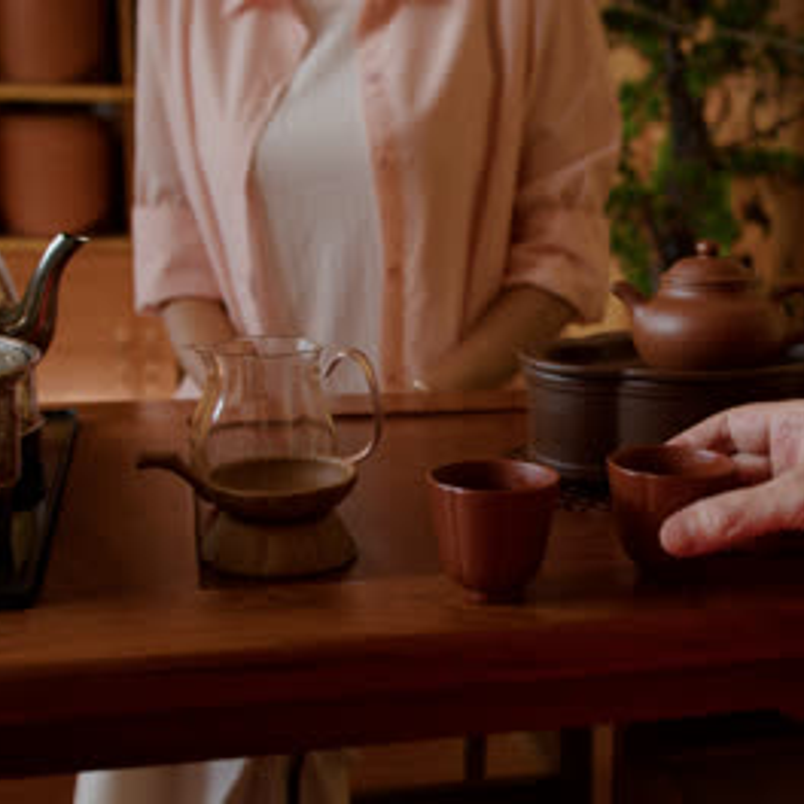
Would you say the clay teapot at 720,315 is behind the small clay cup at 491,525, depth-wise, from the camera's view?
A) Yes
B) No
A)

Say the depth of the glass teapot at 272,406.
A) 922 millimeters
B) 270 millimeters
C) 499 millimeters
A)

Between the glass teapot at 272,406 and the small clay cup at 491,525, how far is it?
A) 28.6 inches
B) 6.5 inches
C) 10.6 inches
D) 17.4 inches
B)

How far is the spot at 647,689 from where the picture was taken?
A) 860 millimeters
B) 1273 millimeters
A)

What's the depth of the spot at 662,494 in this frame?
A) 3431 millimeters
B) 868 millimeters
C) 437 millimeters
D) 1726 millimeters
B)

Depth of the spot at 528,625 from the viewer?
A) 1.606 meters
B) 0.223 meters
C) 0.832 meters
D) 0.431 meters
C)

